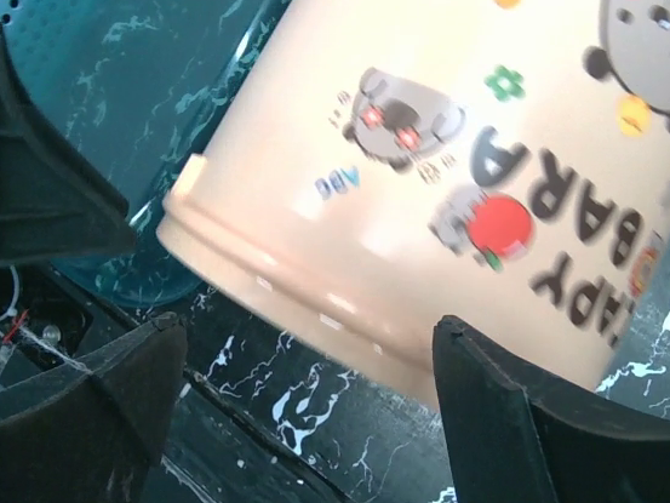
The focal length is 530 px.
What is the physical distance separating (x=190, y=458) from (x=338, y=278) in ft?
1.151

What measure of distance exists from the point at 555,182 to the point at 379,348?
72 mm

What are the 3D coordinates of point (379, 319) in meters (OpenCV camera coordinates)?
(0.013, 0.020, 0.154)

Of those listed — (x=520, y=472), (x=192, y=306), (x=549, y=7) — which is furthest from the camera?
(x=192, y=306)

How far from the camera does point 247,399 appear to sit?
425 mm

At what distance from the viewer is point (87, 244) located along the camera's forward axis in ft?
0.860

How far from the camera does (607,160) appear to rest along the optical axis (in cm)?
16.1

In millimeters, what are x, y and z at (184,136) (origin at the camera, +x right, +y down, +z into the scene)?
(-132, -101, 461)

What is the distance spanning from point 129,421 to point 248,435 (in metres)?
0.344

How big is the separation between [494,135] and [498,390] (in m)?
0.086

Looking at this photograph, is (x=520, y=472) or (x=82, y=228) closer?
(x=520, y=472)

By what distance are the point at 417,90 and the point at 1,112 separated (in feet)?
0.591

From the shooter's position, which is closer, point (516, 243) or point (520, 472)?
point (520, 472)

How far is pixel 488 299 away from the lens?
0.158 m

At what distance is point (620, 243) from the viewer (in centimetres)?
16.8

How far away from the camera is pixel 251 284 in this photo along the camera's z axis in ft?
0.521

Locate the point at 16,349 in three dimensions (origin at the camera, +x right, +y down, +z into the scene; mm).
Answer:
(-304, 94, 494)

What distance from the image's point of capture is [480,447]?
0.339 ft

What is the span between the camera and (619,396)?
0.352 metres

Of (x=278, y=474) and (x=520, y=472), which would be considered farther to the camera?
(x=278, y=474)

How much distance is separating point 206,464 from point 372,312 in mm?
344

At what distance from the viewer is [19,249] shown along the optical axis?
24.7cm

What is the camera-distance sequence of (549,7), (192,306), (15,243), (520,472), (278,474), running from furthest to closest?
(192,306) > (278,474) > (15,243) > (549,7) > (520,472)
